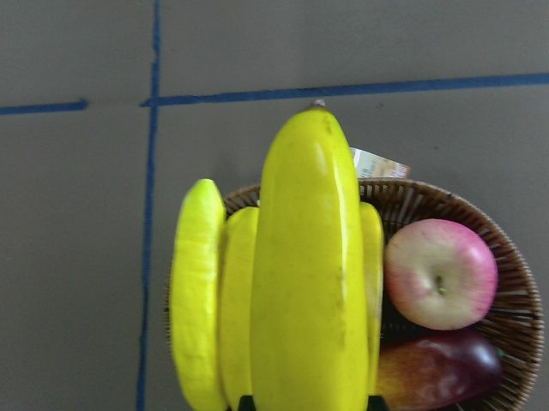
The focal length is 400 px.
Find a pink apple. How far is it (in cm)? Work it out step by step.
Pixel: (441, 269)
Endpoints: (440, 219), (440, 329)
Apparent size = 329 − 219 = 110 px
Actual size ≈ 8.0 cm
Distance from the camera = focal length × actual size ÷ apparent size = 400 × 8.0 ÷ 110 = 29.1 cm
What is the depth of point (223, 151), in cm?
41.7
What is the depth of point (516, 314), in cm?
31.1
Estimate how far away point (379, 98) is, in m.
0.385
